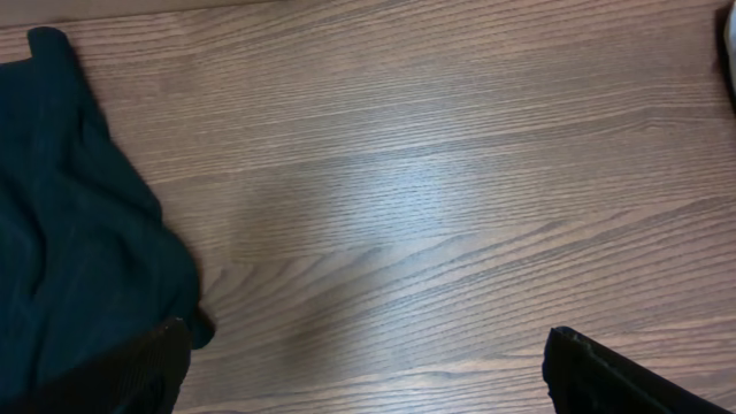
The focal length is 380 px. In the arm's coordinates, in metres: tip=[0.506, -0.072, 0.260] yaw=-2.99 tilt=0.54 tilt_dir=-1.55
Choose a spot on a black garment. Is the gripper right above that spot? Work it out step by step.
Black garment: at (98, 271)
Going straight down, the gripper lands at: (346, 265)
Gap right in the picture ≈ -0.211 m
Gap up in the picture ≈ -0.005 m
Picture right, in the arm's axes = (cos(yaw), sin(yaw)) = (cos(-2.99), sin(-2.99)) = (-0.989, -0.151)
Picture up, in the arm's axes = (-sin(yaw), cos(yaw)) = (0.151, -0.989)
Move = gap right · picture right + gap up · picture up = -0.211 · (-0.989, -0.151) + (-0.005) · (0.151, -0.989) = (0.208, 0.037) m
New position = tip + move = (0.506, -0.072) + (0.208, 0.037) = (0.714, -0.035) m
Length of the move = √(0.208² + 0.037²) = 0.211 m
Lined up (within 0.02 m)? 0.211 ≥ 0.02, so no
